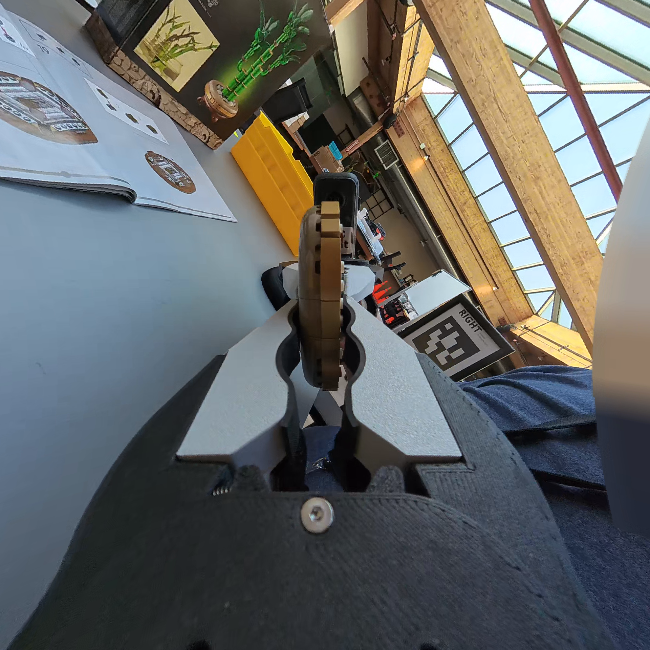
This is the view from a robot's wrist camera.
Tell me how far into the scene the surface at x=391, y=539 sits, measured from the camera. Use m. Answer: Around 0.047 metres
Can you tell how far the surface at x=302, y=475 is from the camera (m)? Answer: Around 0.229 metres
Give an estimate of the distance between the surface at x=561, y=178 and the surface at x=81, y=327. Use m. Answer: Around 5.234 metres
